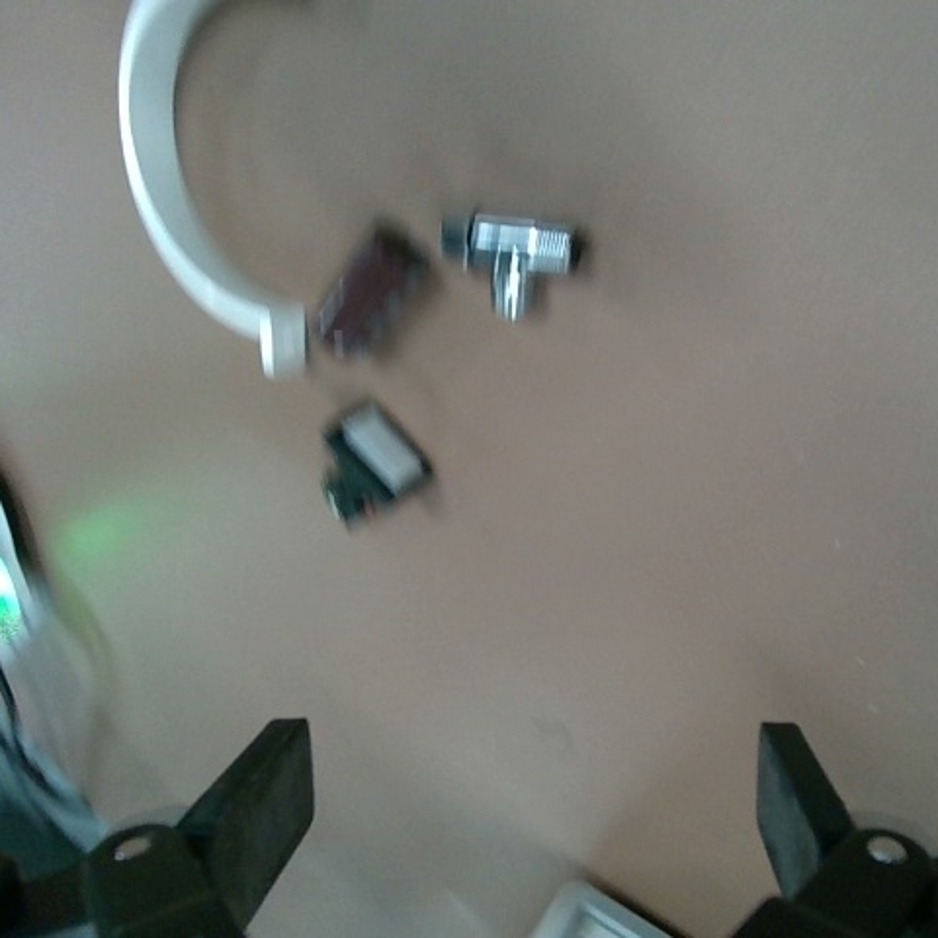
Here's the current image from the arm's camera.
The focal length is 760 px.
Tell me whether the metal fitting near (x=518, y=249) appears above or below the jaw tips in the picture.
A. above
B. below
A. above

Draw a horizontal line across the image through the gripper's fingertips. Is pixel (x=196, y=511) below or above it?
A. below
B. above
B. above

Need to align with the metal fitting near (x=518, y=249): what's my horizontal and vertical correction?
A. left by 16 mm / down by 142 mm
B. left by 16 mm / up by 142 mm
B. left by 16 mm / up by 142 mm

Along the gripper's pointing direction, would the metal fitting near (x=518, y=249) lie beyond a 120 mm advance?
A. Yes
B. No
A. Yes

